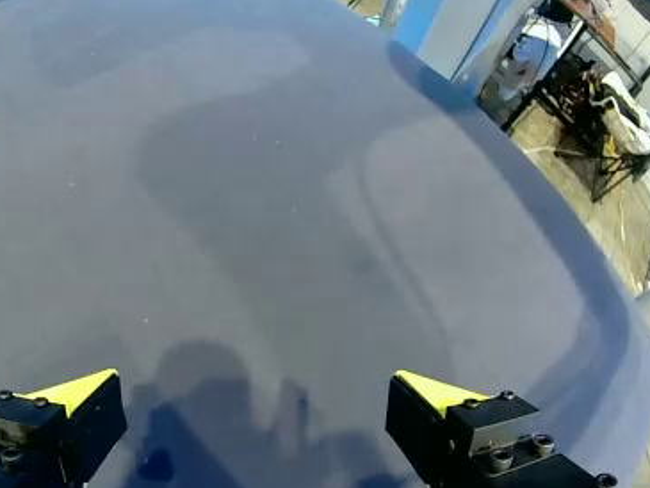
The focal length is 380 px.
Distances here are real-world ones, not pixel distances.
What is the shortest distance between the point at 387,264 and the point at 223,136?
0.193 meters

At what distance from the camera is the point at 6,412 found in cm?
5.5

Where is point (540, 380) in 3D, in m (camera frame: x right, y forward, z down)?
(0.226, 0.322, 0.136)

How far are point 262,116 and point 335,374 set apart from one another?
254mm

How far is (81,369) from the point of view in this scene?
226mm

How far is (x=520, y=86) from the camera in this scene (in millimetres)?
1409

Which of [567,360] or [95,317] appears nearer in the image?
[95,317]

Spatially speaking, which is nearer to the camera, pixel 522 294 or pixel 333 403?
pixel 333 403

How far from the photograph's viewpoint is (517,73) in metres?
1.382

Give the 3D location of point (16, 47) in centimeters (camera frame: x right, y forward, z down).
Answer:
(-40.4, 32.9, -27.2)

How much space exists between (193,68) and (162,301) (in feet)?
0.870

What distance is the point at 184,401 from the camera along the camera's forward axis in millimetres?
240

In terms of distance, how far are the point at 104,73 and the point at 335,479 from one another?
462mm

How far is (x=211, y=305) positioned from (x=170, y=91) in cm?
23.3

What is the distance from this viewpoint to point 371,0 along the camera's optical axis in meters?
1.917

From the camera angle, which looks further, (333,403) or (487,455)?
(333,403)

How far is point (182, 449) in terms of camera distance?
0.740ft

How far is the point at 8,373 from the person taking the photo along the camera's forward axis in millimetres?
203

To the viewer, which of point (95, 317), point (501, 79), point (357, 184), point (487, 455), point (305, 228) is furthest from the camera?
point (501, 79)

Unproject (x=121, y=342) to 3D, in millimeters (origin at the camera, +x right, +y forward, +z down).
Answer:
(-148, 244, 76)

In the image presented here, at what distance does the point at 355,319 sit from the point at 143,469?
0.657ft

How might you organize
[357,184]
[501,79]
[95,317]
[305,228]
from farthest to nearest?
[501,79], [357,184], [305,228], [95,317]

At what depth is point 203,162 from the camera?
323mm
